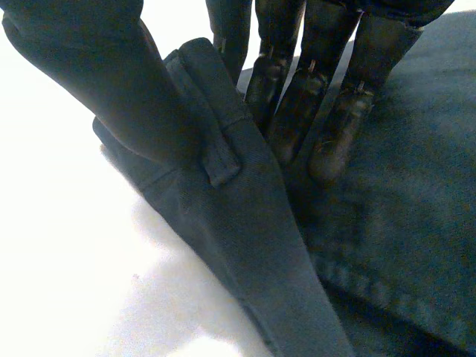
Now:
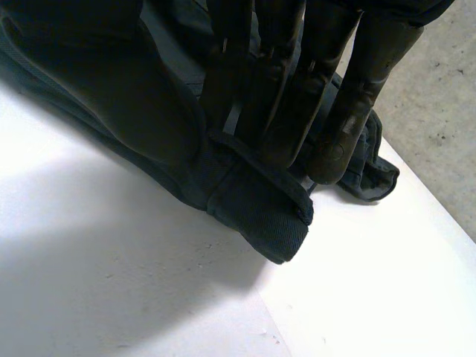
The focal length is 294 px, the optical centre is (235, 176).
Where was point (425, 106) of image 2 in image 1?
out of view
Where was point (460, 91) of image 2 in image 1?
out of view
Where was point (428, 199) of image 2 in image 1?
out of view
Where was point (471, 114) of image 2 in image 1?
out of view
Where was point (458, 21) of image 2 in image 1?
out of view
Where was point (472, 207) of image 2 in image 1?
out of view
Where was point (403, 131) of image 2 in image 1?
out of view
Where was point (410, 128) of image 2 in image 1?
out of view
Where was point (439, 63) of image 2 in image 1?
out of view
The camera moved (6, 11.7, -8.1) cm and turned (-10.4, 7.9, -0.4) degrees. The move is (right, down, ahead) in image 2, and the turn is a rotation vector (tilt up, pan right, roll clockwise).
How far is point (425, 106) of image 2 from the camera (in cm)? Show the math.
In image 1: out of view, so can't triangulate
Depth by eye: about 55.4 cm
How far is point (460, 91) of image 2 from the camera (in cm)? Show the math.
In image 1: out of view, so can't triangulate
Depth by eye: about 51.8 cm
